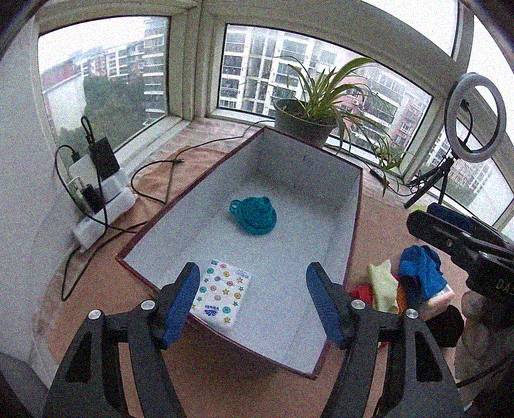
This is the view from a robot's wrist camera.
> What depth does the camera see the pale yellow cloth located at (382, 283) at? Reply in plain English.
0.212 m from the camera.
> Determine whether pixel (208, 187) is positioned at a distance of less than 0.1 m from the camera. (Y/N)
N.
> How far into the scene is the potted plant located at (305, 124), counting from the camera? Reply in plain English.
0.359 m, roughly.
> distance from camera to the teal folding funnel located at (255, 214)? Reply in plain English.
Around 0.292 m.
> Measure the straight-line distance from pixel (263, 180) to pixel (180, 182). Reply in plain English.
Around 0.160 m, point to point.
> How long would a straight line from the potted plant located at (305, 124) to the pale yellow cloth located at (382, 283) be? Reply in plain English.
Estimated: 0.317 m.
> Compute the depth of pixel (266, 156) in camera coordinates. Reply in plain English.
That's 0.367 m.
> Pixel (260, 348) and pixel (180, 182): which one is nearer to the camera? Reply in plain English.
Pretty sure it's pixel (260, 348).
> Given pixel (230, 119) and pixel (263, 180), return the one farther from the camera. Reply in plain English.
Looks like pixel (230, 119).
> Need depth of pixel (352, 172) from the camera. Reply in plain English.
0.301 m, roughly.
